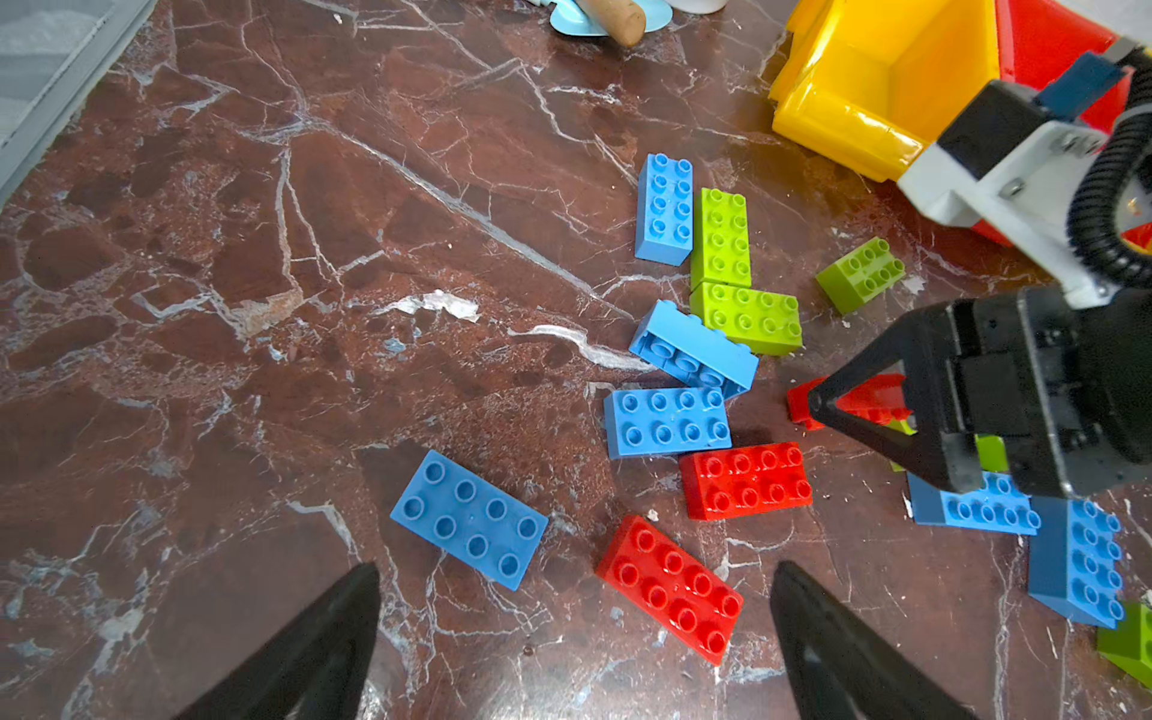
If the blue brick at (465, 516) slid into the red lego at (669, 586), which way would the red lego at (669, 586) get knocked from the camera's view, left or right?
right
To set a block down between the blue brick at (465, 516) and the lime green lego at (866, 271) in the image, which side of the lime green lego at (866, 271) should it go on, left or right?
left
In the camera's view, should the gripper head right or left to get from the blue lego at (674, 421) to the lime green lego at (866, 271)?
right
